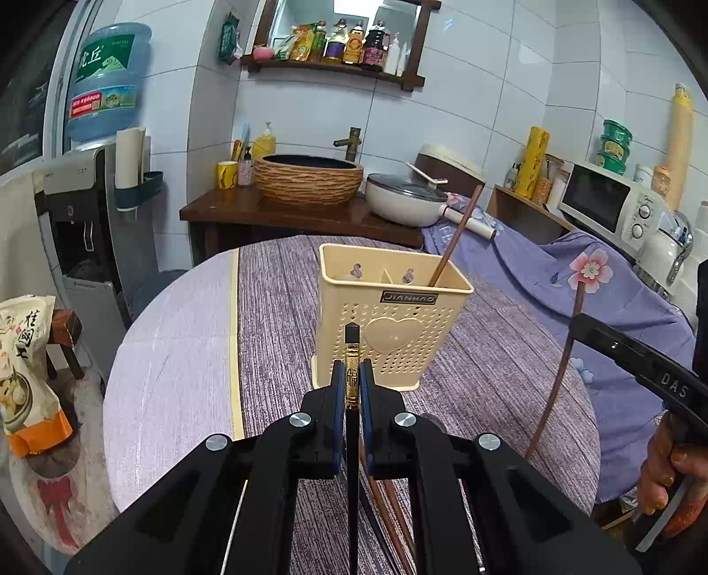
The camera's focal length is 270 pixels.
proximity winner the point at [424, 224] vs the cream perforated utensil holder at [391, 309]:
cream perforated utensil holder at [391, 309]
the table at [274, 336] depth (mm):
357
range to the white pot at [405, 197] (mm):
762
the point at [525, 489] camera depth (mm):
47
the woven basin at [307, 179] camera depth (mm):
729
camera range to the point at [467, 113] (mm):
963
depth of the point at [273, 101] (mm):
901
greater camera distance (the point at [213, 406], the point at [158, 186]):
point at [158, 186]
